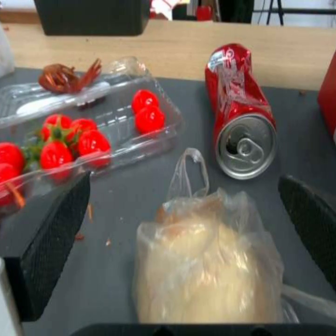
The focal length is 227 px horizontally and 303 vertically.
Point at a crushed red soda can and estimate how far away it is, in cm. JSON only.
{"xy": [240, 112], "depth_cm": 19.3}
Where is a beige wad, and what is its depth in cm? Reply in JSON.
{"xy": [208, 276], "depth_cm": 11.0}
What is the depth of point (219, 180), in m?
0.23
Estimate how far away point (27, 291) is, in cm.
7.0
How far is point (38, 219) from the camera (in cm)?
8.2
